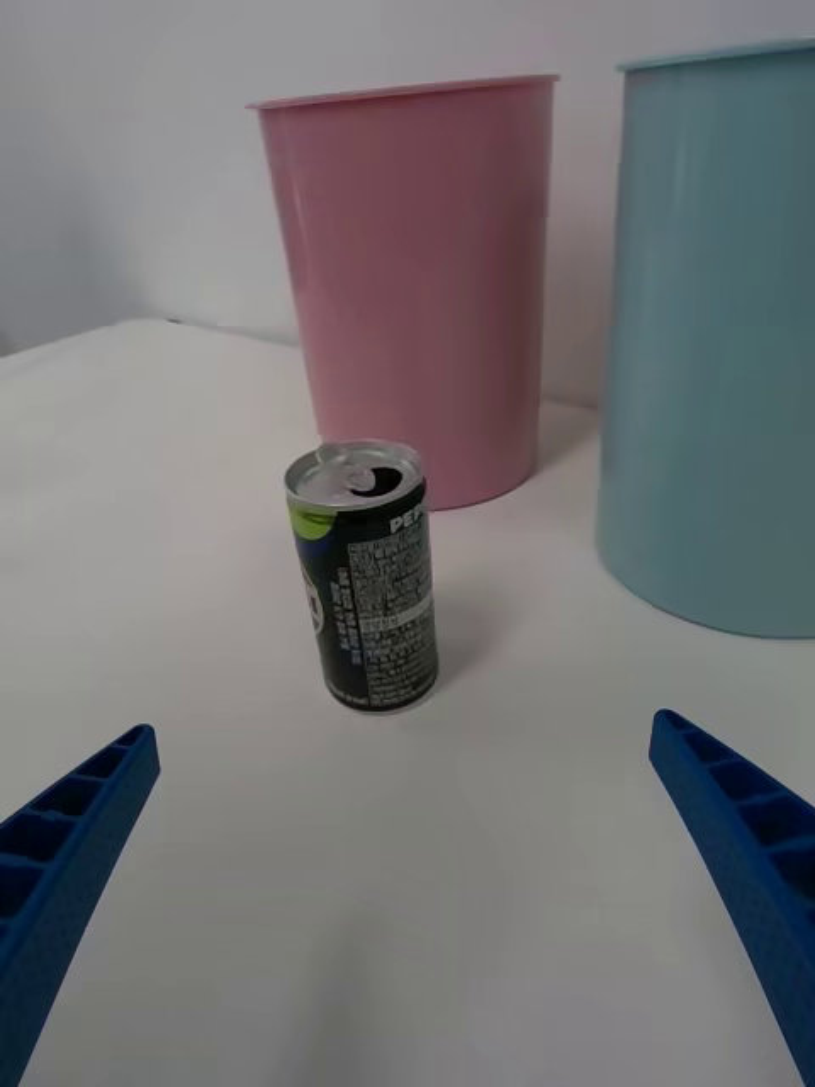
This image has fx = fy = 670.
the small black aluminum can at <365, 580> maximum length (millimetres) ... 112
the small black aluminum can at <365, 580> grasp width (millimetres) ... 48
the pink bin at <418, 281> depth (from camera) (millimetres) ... 341
